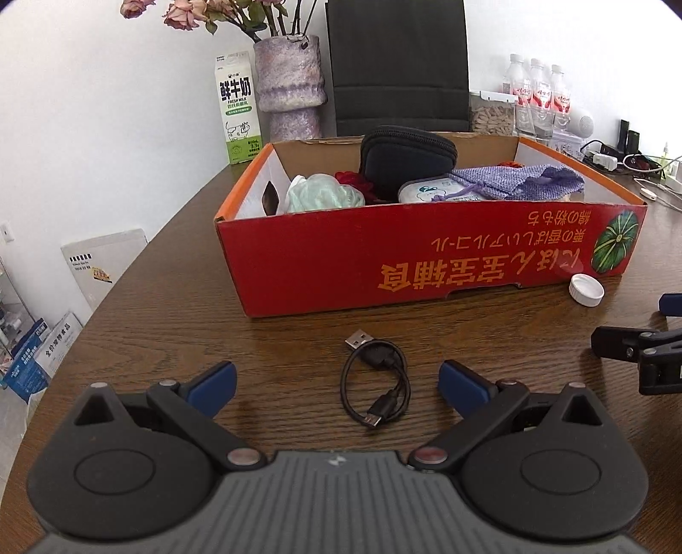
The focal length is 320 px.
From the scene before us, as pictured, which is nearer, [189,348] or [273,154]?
[189,348]

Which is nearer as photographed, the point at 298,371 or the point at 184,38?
the point at 298,371

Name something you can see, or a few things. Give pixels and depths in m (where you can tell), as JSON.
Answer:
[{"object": "black cable", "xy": [375, 386]}, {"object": "red box", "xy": [426, 264], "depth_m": 0.182}, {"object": "tabletop", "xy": [149, 307], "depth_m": 0.227}]

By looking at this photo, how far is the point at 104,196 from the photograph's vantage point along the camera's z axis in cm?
71.7

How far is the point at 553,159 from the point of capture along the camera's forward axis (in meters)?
0.29

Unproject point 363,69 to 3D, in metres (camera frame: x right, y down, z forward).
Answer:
(0.045, -0.386, 0.476)

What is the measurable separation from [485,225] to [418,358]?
8.4 cm

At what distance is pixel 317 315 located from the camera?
0.20 metres

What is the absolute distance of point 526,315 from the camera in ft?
0.60

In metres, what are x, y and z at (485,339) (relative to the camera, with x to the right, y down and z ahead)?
(0.087, 0.032, 0.173)

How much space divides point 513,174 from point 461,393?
155 millimetres

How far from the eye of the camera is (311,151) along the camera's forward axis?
352mm

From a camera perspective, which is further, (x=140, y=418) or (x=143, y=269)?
(x=143, y=269)

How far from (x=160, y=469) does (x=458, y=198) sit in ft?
0.69

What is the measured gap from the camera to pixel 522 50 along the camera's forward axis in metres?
0.49

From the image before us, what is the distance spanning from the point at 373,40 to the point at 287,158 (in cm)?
32.5

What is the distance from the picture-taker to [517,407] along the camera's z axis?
7.7 centimetres

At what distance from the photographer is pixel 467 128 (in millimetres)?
524
